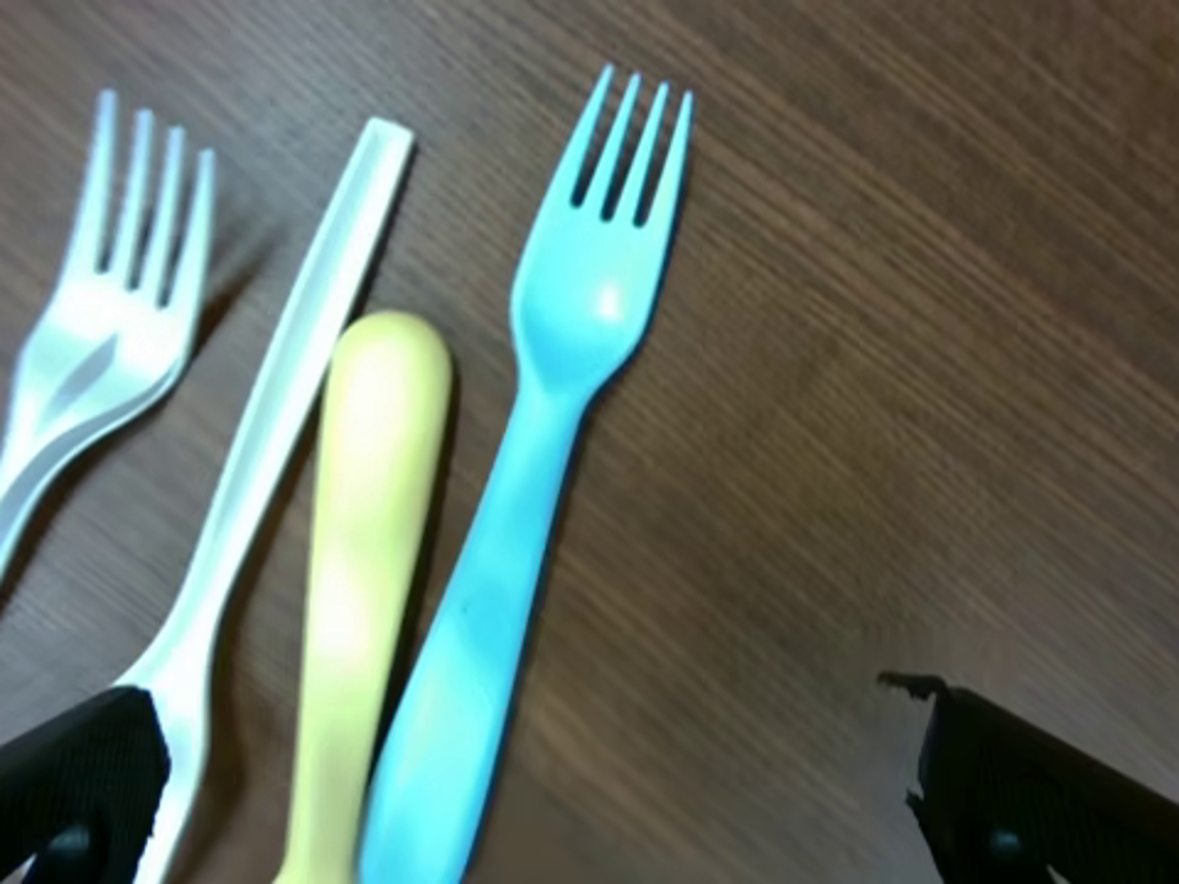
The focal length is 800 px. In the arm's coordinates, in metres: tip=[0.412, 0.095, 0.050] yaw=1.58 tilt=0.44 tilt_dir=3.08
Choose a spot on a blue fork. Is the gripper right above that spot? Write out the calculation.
Blue fork: at (524, 467)
Where the gripper would land: (532, 623)
Error right in the image ≈ -0.002 m
Error up in the image ≈ 0.029 m
Image right, in the arm's axes = (cos(yaw), sin(yaw)) = (cos(1.58), sin(1.58)) = (-0.009, 1.000)
Image up, in the arm's axes = (-sin(yaw), cos(yaw)) = (-1.000, -0.009)
Move = error right · image right + error up · image up = -0.002 · (-0.009, 1.000) + 0.029 · (-1.000, -0.009) = (-0.029, -0.002) m
Target = tip + move = (0.412, 0.095) + (-0.029, -0.002) = (0.383, 0.093) m
Distance to move = √((-0.029)² + (-0.002)²) = 0.029 m
Lined up (within 0.02 m)? 0.029 ≥ 0.02, so no
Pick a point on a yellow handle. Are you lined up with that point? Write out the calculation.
Yellow handle: at (362, 566)
Where the gripper would land: (532, 623)
Error right in the image ≈ -0.032 m
Error up in the image ≈ 0.011 m
Image right, in the arm's axes = (cos(yaw), sin(yaw)) = (cos(1.58), sin(1.58)) = (-0.009, 1.000)
Image up, in the arm's axes = (-sin(yaw), cos(yaw)) = (-1.000, -0.009)
Move = error right · image right + error up · image up = -0.032 · (-0.009, 1.000) + 0.011 · (-1.000, -0.009) = (-0.011, -0.032) m
Target = tip + move = (0.412, 0.095) + (-0.011, -0.032) = (0.401, 0.063) m
Distance to move = √((-0.011)² + (-0.032)²) = 0.034 m
Lined up (within 0.02 m)? 0.034 ≥ 0.02, so no
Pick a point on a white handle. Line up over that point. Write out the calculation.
White handle: at (291, 421)
Where the gripper would land: (532, 623)
Error right in the image ≈ -0.046 m
Error up in the image ≈ 0.037 m
Image right, in the arm's axes = (cos(yaw), sin(yaw)) = (cos(1.58), sin(1.58)) = (-0.009, 1.000)
Image up, in the arm's axes = (-sin(yaw), cos(yaw)) = (-1.000, -0.009)
Move = error right · image right + error up · image up = -0.046 · (-0.009, 1.000) + 0.037 · (-1.000, -0.009) = (-0.037, -0.046) m
Target = tip + move = (0.412, 0.095) + (-0.037, -0.046) = (0.375, 0.049) m
Distance to move = √((-0.037)² + (-0.046)²) = 0.059 m
Lined up already (within 0.02 m)? 0.059 ≥ 0.02, so no
